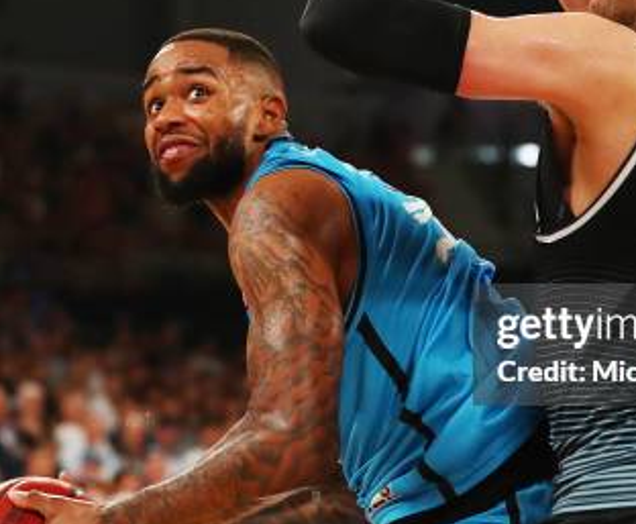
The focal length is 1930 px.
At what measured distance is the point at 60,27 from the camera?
68.2 ft

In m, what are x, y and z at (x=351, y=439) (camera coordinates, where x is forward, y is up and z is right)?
(3.27, -0.30, 0.06)

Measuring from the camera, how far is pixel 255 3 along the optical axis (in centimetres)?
1884

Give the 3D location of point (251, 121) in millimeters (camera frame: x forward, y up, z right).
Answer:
(3470, 254, -120)

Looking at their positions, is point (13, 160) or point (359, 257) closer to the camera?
point (359, 257)

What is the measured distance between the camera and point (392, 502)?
329 cm

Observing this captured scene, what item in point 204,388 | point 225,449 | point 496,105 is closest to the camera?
point 225,449

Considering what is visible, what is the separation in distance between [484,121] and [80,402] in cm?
718

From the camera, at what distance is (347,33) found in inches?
108

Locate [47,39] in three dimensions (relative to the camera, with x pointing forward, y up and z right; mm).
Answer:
(20669, 2385, -2900)

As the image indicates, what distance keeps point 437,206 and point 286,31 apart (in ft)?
7.45

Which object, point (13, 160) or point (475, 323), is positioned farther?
point (13, 160)

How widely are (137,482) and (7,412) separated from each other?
6.20 feet

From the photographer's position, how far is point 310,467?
307 centimetres

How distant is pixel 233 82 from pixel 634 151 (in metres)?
0.93

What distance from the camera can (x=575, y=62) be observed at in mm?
2756

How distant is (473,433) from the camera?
10.5 ft

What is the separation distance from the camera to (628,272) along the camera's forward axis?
2.84 m

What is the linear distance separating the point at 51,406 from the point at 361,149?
19.2 feet

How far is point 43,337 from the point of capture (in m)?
15.5

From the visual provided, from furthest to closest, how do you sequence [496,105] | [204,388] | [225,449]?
[496,105] > [204,388] > [225,449]

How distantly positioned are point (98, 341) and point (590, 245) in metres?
13.8

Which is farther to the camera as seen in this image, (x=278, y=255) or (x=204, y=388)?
(x=204, y=388)
